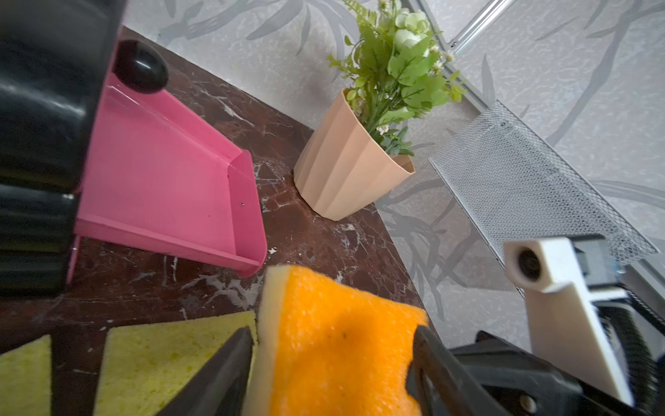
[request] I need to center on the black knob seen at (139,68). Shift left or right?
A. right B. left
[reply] B
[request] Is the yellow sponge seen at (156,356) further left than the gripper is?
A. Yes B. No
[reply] A
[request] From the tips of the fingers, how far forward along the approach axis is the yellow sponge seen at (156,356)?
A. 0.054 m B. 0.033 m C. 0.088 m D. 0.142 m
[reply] A
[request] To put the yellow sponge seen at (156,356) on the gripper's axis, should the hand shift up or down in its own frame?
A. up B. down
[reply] B
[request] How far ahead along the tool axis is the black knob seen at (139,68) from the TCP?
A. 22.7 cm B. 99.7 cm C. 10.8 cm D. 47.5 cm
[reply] C
